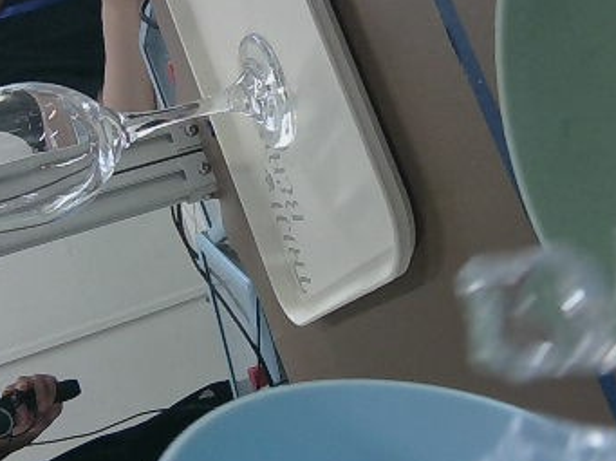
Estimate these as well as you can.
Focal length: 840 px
**What's the depth to pixel 560,219 (cm)? Just the number.**
18.8

**Depth of pixel 275,333 from the viewer (cm)? Just the number.**
65.5

**Is the distance from the camera to pixel 214,420 greater than the distance to pixel 261,286? Return a boolean.**
False

